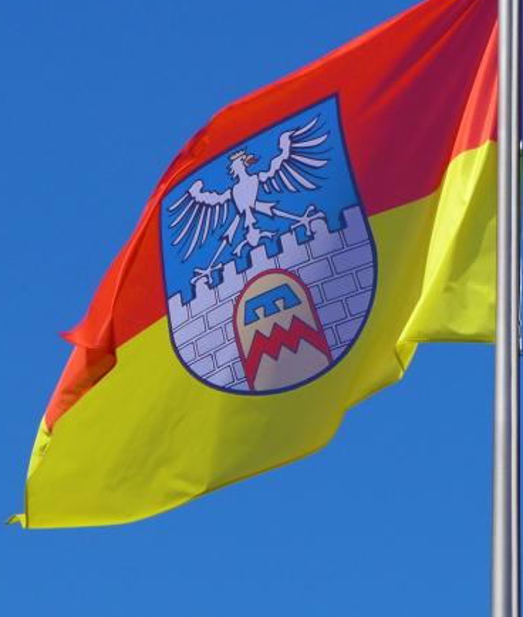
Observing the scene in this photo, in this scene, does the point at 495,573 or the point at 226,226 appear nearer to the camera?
the point at 495,573

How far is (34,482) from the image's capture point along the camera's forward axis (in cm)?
1773

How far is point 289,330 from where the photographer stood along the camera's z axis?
652 inches

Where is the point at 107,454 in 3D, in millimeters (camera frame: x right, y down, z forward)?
(-1324, 1250, 17498)

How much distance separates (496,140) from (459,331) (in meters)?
1.61

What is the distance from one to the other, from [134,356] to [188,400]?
0.75m

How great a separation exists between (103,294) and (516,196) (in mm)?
4742

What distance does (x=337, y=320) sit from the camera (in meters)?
16.3

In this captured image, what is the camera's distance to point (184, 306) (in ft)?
57.2

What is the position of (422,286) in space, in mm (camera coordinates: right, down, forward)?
(1273, -174, 16010)

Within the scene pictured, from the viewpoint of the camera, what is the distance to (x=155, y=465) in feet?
56.0

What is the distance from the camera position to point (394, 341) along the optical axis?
16.0m

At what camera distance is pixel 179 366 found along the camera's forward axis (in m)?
17.2

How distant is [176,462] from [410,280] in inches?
97.6

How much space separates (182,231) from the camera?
17.7 metres

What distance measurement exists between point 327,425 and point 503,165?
9.23 ft

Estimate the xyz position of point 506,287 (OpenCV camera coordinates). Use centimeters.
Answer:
(172, -14, 1424)

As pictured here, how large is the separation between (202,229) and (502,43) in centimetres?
357

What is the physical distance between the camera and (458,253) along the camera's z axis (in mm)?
15157

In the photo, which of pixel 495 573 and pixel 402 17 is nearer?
pixel 495 573
